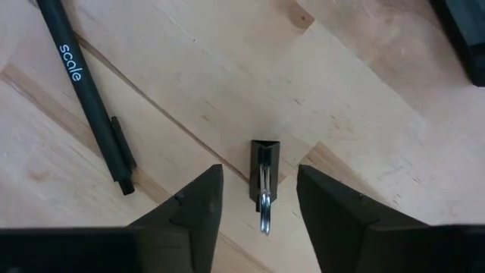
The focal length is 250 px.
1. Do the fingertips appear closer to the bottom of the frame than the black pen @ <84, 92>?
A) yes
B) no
A) yes
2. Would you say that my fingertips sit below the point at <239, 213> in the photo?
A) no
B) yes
A) no
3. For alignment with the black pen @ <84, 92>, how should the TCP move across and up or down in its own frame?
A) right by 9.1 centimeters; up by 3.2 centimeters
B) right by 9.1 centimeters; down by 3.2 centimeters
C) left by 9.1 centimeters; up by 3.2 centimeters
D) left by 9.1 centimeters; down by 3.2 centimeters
C) left by 9.1 centimeters; up by 3.2 centimeters
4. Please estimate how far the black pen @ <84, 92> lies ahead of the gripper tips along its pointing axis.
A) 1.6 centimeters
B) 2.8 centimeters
B) 2.8 centimeters
